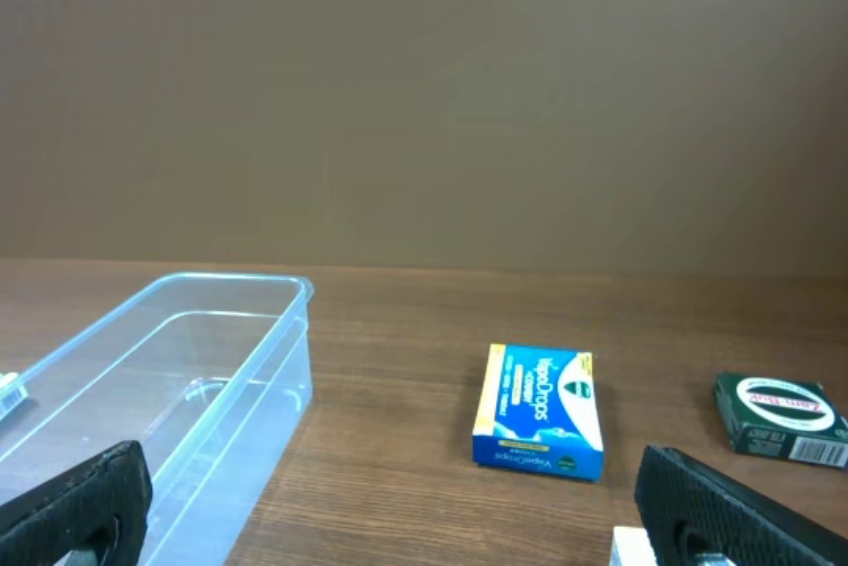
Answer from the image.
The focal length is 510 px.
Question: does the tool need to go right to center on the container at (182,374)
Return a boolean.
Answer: false

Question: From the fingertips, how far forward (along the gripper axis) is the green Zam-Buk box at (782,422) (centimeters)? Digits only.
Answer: 19.7

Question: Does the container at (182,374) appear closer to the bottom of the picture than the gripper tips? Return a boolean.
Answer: false

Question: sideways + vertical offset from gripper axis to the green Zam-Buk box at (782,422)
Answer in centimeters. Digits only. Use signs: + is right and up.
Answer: [24.9, -15.3]

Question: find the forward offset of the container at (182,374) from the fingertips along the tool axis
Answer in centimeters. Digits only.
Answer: 27.7

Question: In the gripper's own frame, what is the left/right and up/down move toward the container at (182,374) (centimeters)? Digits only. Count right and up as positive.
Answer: [-18.7, -17.4]

